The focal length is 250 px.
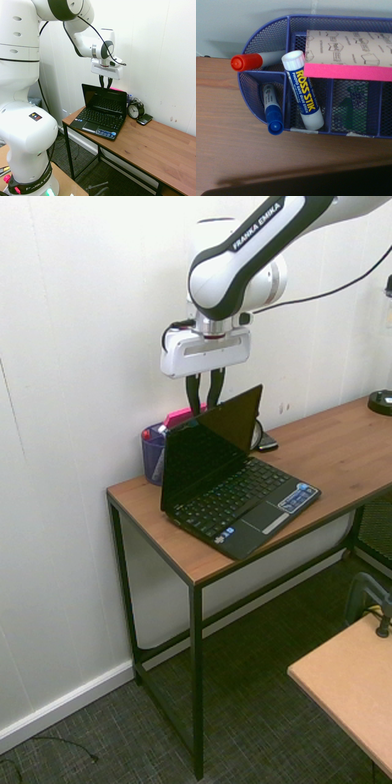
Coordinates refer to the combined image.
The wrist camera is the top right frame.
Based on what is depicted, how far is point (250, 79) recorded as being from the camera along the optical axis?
0.928 feet

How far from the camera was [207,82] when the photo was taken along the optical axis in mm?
345

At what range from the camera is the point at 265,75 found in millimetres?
255

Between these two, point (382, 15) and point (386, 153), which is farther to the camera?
point (386, 153)

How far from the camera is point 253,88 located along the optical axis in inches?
11.64

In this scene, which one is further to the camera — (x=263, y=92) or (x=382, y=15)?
(x=263, y=92)

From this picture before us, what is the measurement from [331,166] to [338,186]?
0.126 ft

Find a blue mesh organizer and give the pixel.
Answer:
[257,101]

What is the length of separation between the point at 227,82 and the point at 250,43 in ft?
0.376

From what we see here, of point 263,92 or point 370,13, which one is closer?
point 370,13

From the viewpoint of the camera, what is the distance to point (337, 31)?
25.7 cm

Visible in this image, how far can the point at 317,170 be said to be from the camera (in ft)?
1.108

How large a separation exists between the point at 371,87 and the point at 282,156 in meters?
0.152

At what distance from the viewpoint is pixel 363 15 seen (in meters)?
0.251

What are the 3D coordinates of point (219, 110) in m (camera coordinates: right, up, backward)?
(-0.103, -0.017, -0.343)

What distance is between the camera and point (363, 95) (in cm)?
29.5

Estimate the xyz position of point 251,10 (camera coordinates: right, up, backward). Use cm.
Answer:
(-4.5, 9.3, -26.3)

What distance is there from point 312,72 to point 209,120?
0.689ft
